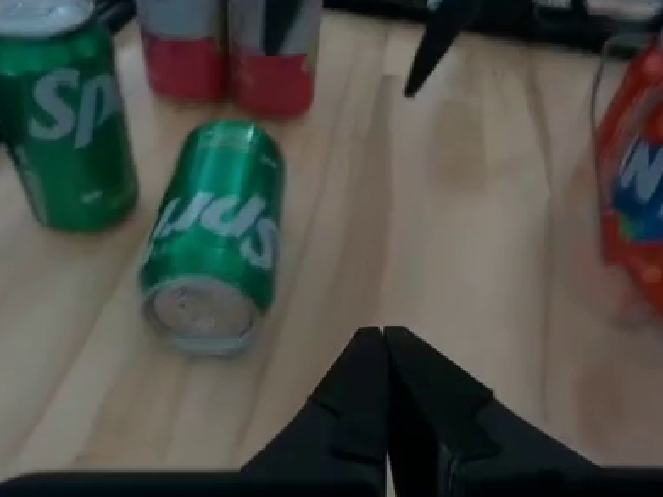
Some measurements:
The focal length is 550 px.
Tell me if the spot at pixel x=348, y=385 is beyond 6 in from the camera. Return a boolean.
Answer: false
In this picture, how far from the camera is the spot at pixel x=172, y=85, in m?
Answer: about 0.415 m
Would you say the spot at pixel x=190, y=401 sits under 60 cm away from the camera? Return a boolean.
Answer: true
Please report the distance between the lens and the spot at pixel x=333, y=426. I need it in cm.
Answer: about 6.5 cm
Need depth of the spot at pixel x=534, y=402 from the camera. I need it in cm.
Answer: about 27.7 cm
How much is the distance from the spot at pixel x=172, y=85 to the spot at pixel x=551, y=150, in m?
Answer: about 0.300 m
